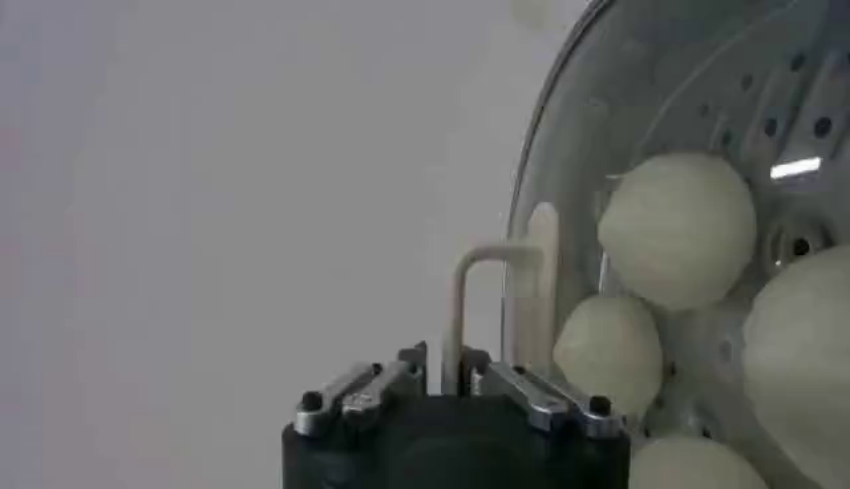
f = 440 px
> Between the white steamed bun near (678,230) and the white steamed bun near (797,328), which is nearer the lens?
the white steamed bun near (797,328)
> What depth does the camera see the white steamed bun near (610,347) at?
24.9 centimetres
